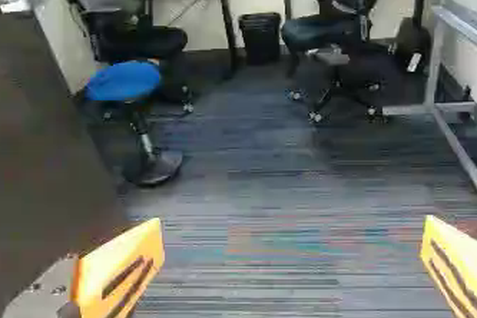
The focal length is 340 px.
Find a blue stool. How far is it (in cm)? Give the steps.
Pixel: (122, 88)
Edges: (114, 65), (168, 179)
Span in pixels = sqrt((168 - 114)^2 + (179 - 65)^2) = 126 px
Real span ≈ 59.8 cm
Depth = focal length * real span / span in pixels = 340 * 59.8 / 126 = 161.4 cm
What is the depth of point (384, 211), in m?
1.49
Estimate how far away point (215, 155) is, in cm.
195.3
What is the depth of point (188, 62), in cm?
335.4
